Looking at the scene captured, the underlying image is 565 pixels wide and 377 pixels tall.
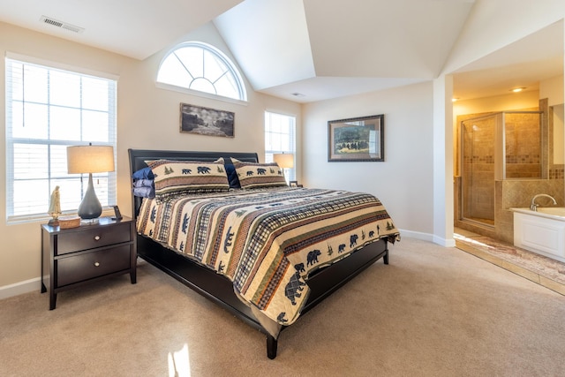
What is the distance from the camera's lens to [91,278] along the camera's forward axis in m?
2.38

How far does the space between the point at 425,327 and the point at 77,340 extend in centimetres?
235

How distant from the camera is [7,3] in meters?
2.08

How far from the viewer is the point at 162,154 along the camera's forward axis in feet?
11.2

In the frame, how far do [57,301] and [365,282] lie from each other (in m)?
2.72

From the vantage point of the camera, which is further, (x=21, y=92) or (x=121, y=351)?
(x=21, y=92)

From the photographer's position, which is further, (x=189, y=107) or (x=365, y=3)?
(x=189, y=107)

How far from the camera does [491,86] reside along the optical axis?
13.9 feet

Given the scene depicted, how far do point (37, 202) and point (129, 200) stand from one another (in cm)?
80

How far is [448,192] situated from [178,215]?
354 centimetres

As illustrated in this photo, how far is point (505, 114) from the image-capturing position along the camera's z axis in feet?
14.3

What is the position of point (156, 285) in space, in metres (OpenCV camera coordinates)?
(-1.21, 0.94, 2.62)

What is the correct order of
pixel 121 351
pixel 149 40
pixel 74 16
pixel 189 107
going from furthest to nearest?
1. pixel 189 107
2. pixel 149 40
3. pixel 74 16
4. pixel 121 351

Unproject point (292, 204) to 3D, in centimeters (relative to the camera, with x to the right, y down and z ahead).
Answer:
(8, 13, 224)

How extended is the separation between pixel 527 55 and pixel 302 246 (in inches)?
138

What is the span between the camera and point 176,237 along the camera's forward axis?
92.3 inches

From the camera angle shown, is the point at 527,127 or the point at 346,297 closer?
the point at 346,297

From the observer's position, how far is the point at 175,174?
2828mm

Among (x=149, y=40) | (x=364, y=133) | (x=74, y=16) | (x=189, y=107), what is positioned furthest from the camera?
(x=364, y=133)

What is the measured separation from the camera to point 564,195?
13.1 feet

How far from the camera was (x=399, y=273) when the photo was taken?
114 inches

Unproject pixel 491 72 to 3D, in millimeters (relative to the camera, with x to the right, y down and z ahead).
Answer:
(2814, -1559, 3668)

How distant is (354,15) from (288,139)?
258cm
